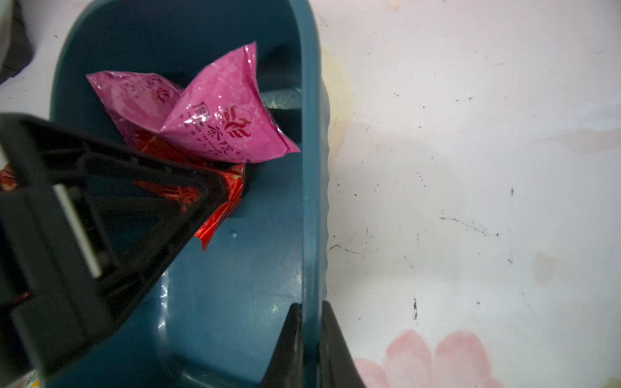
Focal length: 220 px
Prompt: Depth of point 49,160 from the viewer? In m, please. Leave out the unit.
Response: 0.077

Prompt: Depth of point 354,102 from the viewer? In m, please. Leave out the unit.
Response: 0.196

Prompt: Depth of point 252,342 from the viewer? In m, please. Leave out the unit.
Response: 0.160

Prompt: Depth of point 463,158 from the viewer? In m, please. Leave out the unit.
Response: 0.172

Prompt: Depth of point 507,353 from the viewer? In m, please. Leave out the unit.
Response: 0.142

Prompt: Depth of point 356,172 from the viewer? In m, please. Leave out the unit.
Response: 0.183

